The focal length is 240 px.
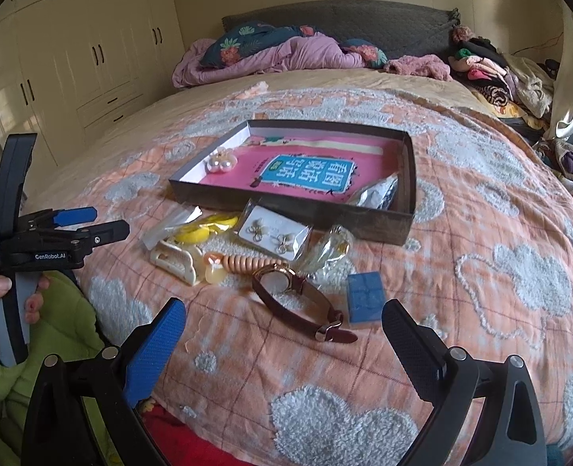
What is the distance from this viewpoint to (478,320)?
5.84 inches

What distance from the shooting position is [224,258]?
230 millimetres

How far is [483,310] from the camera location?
153mm

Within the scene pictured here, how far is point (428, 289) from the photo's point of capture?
0.608 feet

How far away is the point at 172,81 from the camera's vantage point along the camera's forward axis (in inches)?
54.85

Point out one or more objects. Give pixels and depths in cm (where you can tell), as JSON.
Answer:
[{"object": "blue box", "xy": [365, 297], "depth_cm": 17.6}, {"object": "earring card", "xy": [274, 231], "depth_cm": 24.7}, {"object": "spiral hair tie", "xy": [242, 265]}, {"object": "pearl hair clip", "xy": [220, 163], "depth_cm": 35.2}, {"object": "brown watch", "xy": [290, 295], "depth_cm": 21.0}, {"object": "shallow dark box", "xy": [286, 209], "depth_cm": 25.2}]

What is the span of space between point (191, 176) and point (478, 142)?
1.935 feet

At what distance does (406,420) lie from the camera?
0.12 m

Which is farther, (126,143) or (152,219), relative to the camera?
(126,143)

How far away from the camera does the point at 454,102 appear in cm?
63.4

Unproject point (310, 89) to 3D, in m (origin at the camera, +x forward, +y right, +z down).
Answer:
(0.750, 0.085, -0.501)

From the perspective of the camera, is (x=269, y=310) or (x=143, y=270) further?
(x=143, y=270)

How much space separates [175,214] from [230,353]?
0.624 feet

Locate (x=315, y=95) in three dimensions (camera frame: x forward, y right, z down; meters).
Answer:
(0.681, 0.093, -0.435)

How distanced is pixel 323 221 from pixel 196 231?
0.417 ft

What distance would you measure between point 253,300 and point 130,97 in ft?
8.62

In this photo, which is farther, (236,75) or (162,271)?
(236,75)

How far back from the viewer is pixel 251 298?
0.21 m
